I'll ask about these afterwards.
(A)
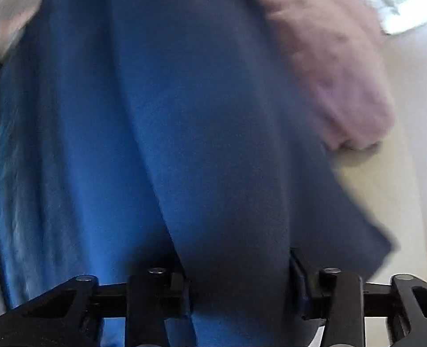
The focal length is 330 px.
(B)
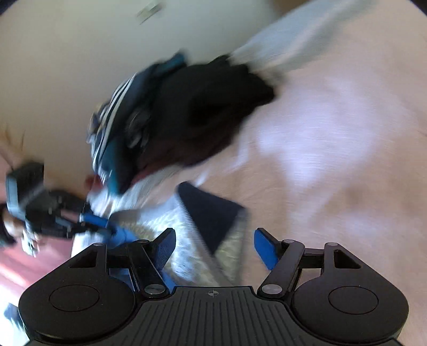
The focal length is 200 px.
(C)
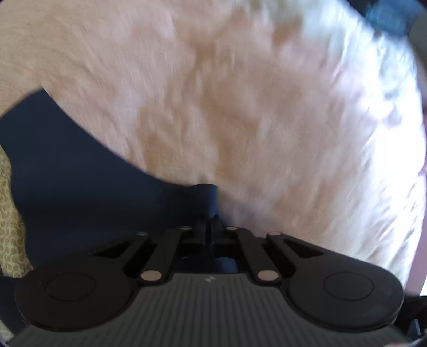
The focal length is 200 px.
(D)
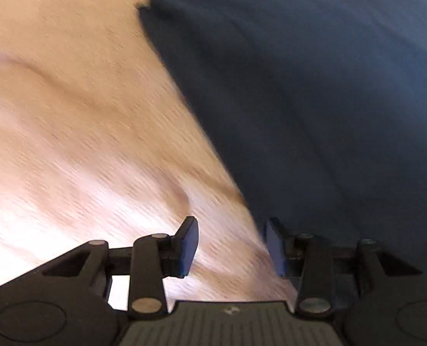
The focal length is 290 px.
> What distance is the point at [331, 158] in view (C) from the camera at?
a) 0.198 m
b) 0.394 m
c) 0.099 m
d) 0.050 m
a
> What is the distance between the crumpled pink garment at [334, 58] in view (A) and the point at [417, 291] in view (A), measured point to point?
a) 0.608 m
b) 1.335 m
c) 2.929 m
a
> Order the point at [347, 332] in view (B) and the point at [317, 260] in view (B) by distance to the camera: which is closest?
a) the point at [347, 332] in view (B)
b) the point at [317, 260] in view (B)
a
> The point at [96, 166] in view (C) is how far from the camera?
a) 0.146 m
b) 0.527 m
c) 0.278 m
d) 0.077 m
a
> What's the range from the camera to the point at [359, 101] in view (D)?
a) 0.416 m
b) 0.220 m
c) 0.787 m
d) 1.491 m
b
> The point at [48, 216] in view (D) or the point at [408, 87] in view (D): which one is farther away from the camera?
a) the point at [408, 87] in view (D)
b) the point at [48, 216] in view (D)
a
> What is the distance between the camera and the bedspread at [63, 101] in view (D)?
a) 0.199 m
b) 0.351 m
a
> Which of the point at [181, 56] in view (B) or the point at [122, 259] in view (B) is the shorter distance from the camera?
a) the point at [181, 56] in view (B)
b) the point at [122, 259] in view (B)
b
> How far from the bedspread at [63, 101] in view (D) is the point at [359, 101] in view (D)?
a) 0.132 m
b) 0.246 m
b
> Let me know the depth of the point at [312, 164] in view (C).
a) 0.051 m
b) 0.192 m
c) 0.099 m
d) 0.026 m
b
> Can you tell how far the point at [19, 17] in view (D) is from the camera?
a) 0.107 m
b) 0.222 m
b
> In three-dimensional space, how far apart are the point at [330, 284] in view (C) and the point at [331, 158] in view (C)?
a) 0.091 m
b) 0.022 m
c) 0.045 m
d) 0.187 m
d
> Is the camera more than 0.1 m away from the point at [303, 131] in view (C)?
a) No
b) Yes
b
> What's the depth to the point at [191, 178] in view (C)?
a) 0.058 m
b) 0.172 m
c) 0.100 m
b
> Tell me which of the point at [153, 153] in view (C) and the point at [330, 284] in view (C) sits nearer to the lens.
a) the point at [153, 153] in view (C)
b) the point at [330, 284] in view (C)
b
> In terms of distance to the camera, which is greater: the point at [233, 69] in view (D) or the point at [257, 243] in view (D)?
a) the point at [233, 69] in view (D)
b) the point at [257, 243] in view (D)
a
